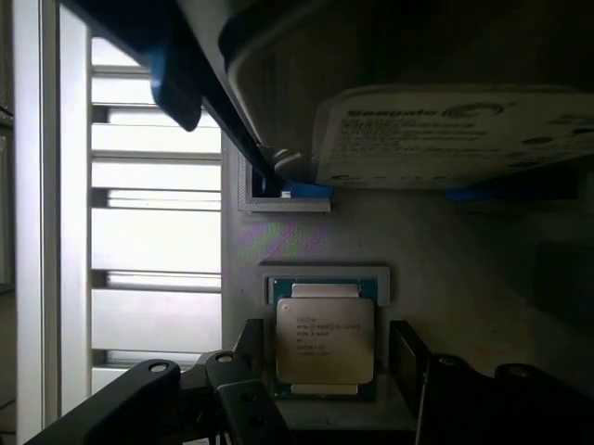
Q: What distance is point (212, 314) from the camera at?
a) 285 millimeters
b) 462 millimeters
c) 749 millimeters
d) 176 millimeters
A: d)
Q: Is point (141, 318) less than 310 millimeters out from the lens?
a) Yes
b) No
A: a)
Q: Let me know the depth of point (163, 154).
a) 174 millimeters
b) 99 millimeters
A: a)
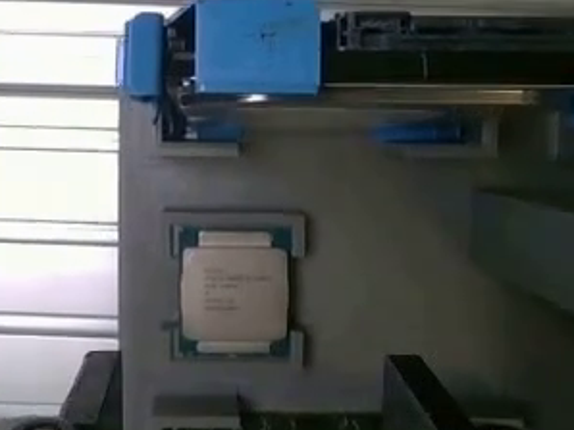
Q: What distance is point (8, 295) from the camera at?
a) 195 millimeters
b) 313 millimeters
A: b)
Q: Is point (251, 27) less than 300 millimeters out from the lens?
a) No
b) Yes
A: b)
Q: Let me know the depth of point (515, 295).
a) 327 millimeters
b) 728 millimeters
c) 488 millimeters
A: a)
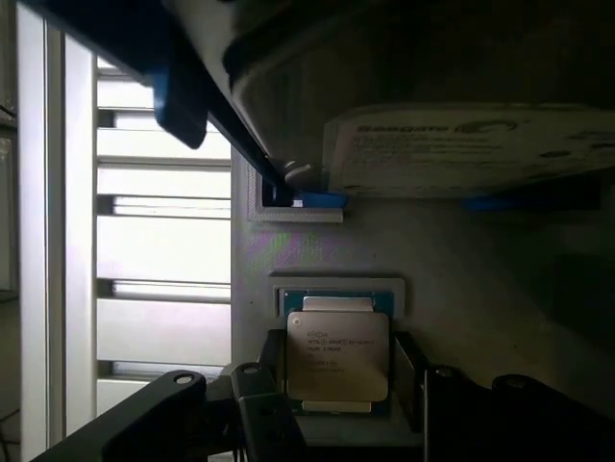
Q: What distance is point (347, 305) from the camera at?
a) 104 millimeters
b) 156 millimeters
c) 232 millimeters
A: b)
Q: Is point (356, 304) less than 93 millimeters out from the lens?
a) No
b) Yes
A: a)
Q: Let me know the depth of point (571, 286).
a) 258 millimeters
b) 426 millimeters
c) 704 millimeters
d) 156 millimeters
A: d)
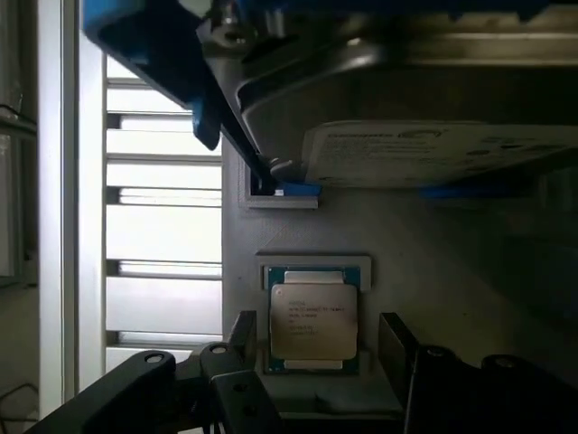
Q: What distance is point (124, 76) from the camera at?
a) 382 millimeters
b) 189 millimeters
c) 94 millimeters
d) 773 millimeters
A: b)
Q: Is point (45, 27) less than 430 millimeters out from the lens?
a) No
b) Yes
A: b)
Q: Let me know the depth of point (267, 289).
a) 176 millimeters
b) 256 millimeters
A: a)
